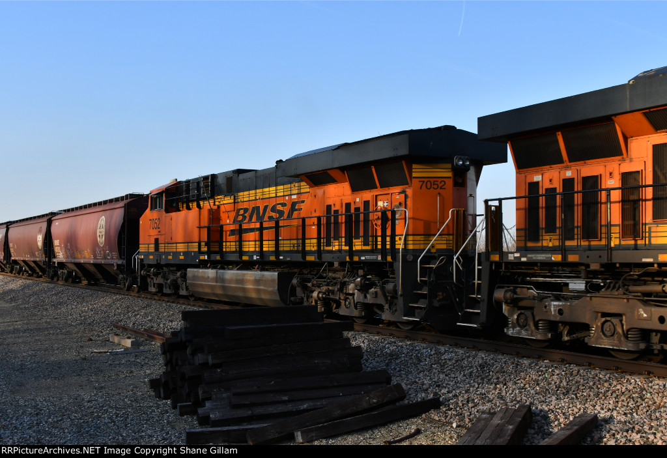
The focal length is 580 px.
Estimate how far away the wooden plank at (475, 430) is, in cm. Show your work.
Edges: (455, 444), (495, 412)
True size ≈ 42.3 cm
Size in pixels = √((495 - 455)² + (444 - 412)²) = 51 px
Depth = focal length × true size / size in pixels = 580 × 42.3 / 51 = 481.1 cm
